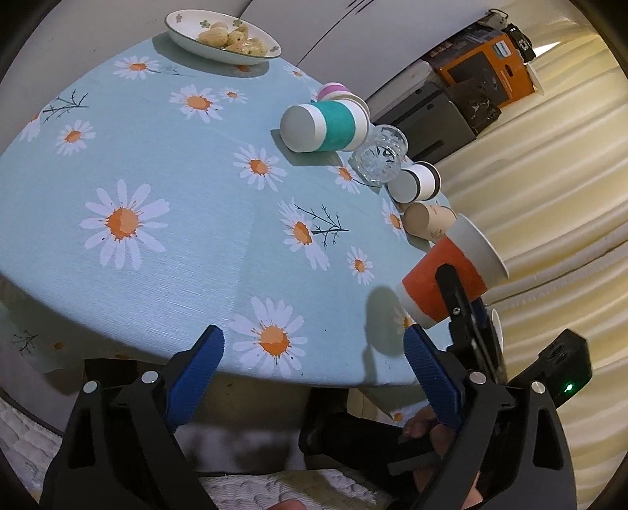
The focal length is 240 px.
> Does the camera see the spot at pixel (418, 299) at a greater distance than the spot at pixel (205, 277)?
yes
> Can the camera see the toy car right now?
no
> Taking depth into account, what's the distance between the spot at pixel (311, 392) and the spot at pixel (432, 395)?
62.4 cm
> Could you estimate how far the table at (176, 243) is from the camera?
14.2 cm
